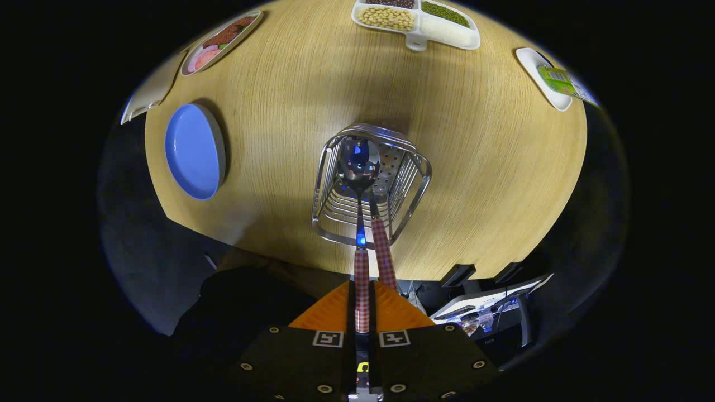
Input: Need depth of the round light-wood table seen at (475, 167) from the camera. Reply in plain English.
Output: Approximately 0.193 meters.
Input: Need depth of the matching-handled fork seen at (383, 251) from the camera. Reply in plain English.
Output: Approximately 0.142 meters.
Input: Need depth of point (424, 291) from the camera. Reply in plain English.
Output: Approximately 0.730 meters.
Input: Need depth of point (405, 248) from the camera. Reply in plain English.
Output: Approximately 0.289 meters.
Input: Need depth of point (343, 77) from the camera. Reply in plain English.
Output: Approximately 0.148 meters.
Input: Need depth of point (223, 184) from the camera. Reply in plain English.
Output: Approximately 0.255 meters.
